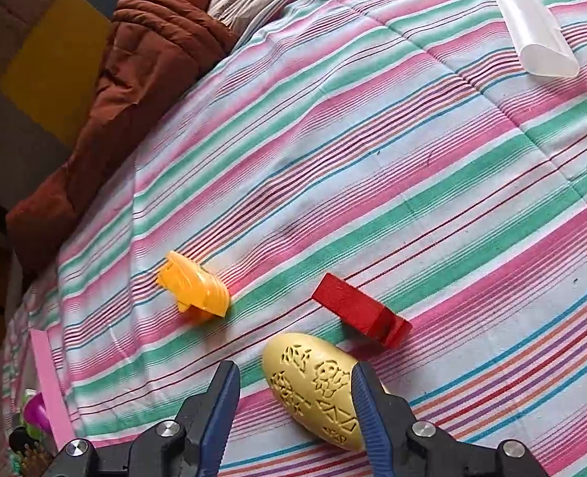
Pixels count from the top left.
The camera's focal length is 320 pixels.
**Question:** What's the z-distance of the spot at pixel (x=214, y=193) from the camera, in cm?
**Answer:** 26.2

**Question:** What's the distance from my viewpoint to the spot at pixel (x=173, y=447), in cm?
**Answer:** 6.2

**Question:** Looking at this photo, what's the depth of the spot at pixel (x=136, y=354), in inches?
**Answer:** 9.1

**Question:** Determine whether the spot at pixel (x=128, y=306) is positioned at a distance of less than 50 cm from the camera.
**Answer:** yes

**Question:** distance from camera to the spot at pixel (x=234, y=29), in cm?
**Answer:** 40.1

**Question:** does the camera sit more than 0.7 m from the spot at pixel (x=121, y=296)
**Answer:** no

